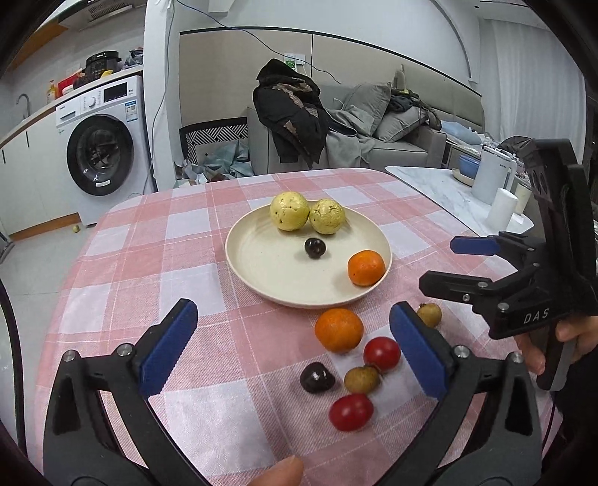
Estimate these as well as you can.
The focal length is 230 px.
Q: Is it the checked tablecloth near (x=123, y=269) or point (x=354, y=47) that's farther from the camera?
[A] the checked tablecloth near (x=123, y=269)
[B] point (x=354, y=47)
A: [B] point (x=354, y=47)
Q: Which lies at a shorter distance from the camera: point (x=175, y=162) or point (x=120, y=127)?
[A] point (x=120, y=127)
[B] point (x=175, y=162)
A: [A] point (x=120, y=127)
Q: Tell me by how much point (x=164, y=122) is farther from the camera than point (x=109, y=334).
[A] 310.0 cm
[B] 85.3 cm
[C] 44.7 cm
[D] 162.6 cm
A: [B] 85.3 cm
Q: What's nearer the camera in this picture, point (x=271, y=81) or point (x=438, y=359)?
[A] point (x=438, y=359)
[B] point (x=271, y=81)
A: [A] point (x=438, y=359)
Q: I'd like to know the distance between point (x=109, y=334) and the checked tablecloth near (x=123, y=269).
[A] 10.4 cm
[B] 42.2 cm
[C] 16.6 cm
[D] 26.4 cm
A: [A] 10.4 cm
